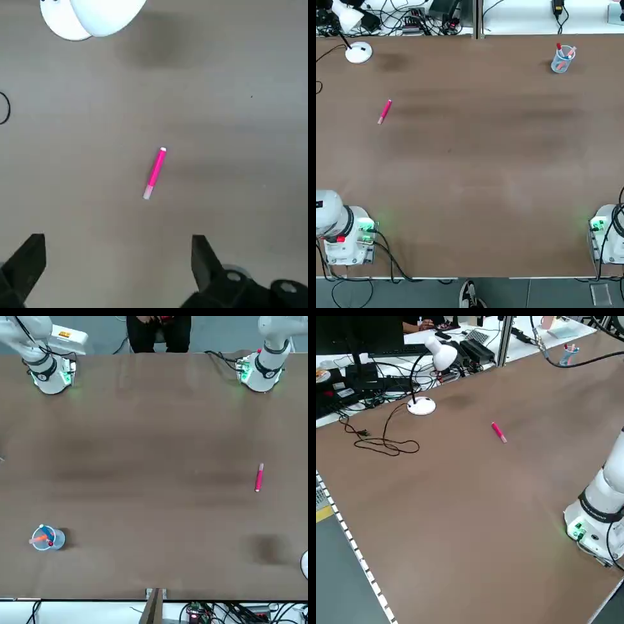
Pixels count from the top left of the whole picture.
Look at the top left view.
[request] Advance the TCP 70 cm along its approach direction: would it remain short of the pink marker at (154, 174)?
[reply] No
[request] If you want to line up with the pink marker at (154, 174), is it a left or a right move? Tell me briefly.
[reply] Should be right.
